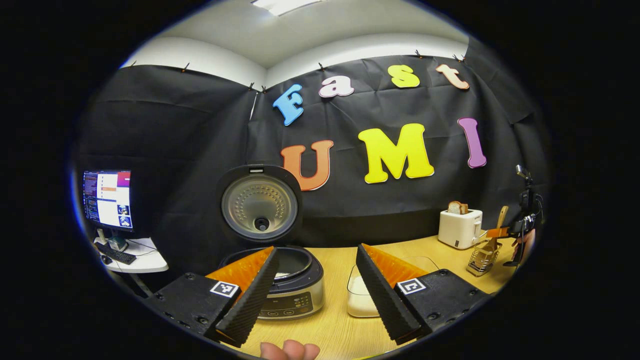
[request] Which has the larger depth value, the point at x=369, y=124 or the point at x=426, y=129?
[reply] The point at x=369, y=124.
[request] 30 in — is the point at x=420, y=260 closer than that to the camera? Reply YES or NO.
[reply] YES.
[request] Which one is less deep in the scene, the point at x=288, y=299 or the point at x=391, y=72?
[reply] The point at x=288, y=299.
